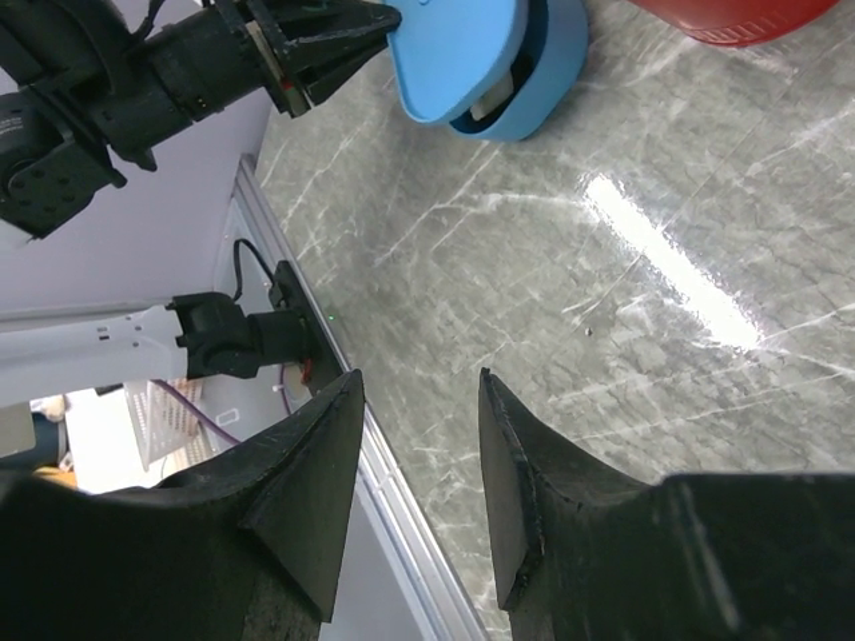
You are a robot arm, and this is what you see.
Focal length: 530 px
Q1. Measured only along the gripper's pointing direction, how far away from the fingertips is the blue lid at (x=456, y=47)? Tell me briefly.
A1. It's 23.5 cm.

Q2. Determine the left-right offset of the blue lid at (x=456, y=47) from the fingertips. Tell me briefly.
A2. My estimate is 1.4 cm to the right.

